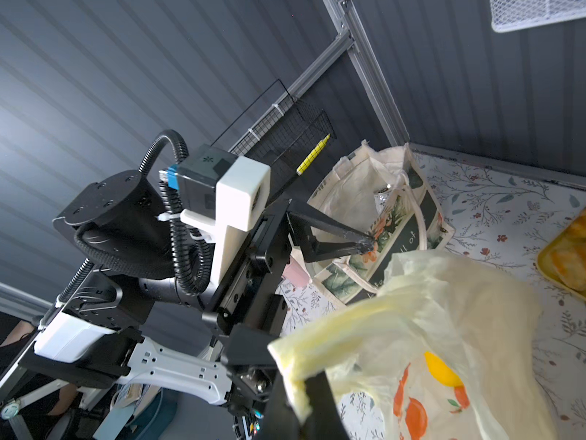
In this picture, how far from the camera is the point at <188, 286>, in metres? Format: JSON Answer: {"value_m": 0.189}
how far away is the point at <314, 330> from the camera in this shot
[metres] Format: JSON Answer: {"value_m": 0.092}
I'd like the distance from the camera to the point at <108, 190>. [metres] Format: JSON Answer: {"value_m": 0.202}
